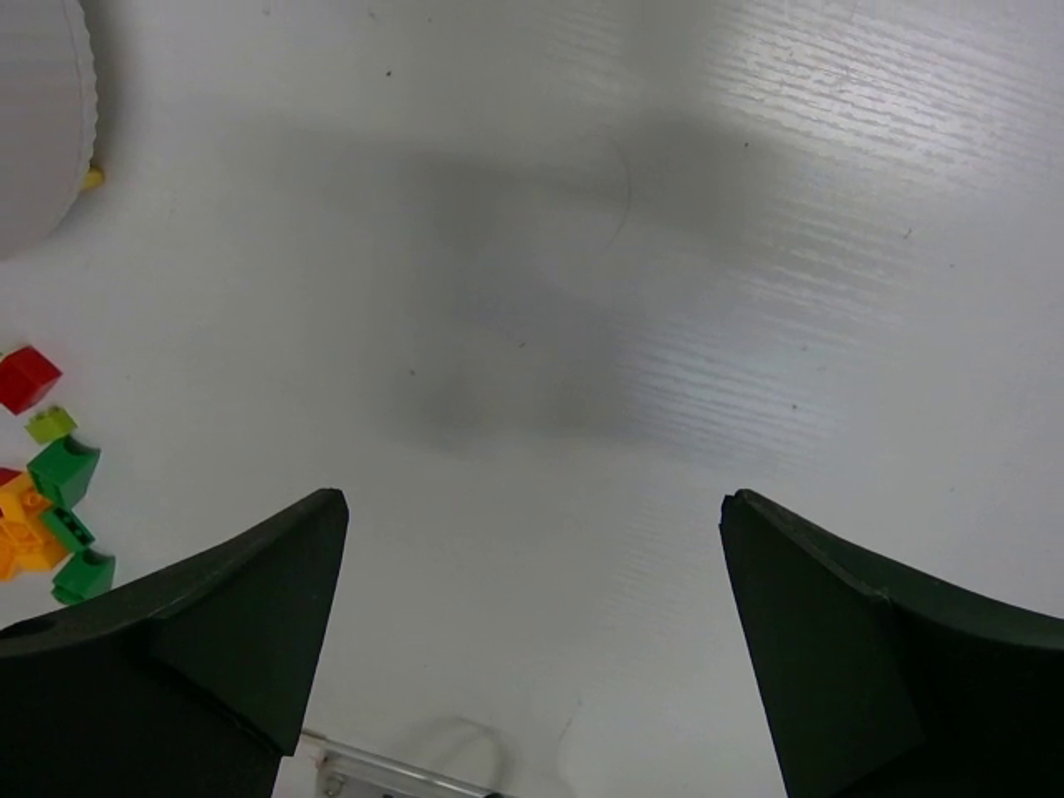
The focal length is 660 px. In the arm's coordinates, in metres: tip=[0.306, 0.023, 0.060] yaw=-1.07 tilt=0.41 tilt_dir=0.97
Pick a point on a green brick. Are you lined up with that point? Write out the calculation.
Green brick: at (60, 472)
Where the gripper would land: (578, 363)
Offset right in the picture ≈ -0.210 m
Offset up in the picture ≈ -0.058 m
Picture right, in the arm's axes = (cos(yaw), sin(yaw)) = (cos(-1.07), sin(-1.07)) = (0.480, -0.877)
Picture up, in the arm's axes = (-sin(yaw), cos(yaw)) = (0.877, 0.480)
Move = offset right · picture right + offset up · picture up = -0.210 · (0.480, -0.877) + (-0.058) · (0.877, 0.480) = (-0.152, 0.156) m
Target = tip + move = (0.306, 0.023) + (-0.152, 0.156) = (0.154, 0.179) m
Distance to move = √((-0.152)² + 0.156²) = 0.218 m
Lined up (within 0.02 m)? 0.218 ≥ 0.02, so no
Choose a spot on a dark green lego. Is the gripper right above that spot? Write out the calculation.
Dark green lego: at (87, 577)
Where the gripper would land: (578, 363)
Offset right in the picture ≈ -0.223 m
Offset up in the picture ≈ -0.120 m
Picture right, in the arm's axes = (cos(yaw), sin(yaw)) = (cos(-1.07), sin(-1.07)) = (0.480, -0.877)
Picture up, in the arm's axes = (-sin(yaw), cos(yaw)) = (0.877, 0.480)
Move = offset right · picture right + offset up · picture up = -0.223 · (0.480, -0.877) + (-0.120) · (0.877, 0.480) = (-0.212, 0.138) m
Target = tip + move = (0.306, 0.023) + (-0.212, 0.138) = (0.094, 0.161) m
Distance to move = √((-0.212)² + 0.138²) = 0.253 m
Lined up (within 0.02 m)? 0.253 ≥ 0.02, so no
